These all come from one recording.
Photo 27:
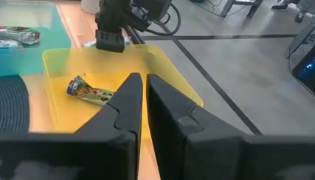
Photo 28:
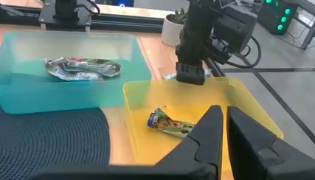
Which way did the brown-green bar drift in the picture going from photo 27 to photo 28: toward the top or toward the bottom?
toward the bottom

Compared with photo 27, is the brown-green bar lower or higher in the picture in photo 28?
lower

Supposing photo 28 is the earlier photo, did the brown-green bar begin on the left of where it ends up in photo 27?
no

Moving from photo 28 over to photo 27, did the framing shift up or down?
down

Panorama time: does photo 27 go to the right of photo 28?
yes

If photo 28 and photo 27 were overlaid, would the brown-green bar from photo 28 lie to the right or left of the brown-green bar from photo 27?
right

